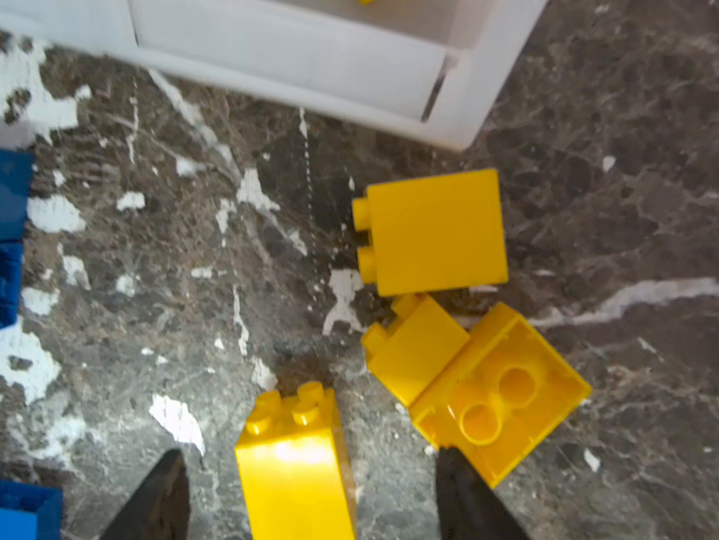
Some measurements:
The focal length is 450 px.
fingertip-to-yellow brick distance (centimetres): 5.5
